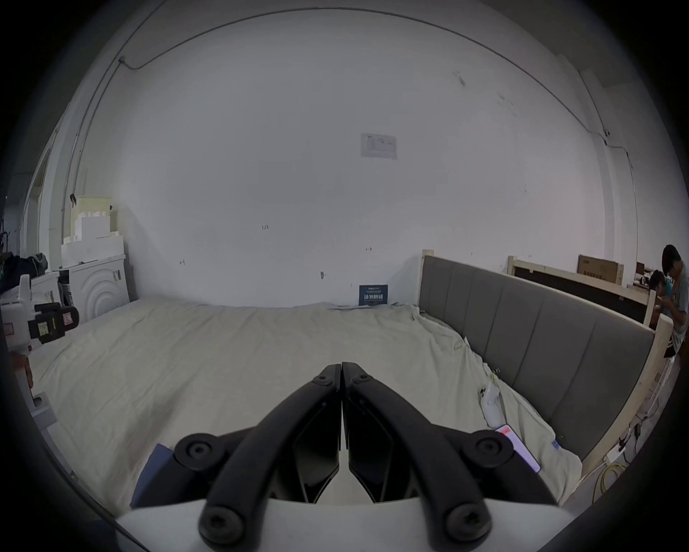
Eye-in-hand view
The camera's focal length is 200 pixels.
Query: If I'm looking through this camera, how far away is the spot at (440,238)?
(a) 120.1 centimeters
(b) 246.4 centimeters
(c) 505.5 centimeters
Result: a
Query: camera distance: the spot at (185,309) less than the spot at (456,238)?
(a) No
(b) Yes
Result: b
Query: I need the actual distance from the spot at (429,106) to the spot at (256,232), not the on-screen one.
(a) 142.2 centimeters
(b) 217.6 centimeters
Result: a
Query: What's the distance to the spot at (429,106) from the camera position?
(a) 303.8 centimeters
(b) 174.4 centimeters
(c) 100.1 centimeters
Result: c
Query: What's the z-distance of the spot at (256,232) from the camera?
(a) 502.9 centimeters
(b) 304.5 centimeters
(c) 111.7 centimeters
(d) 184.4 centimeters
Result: c
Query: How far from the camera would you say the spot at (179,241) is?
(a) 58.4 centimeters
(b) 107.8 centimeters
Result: b
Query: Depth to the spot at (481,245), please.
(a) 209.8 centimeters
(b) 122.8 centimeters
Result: b
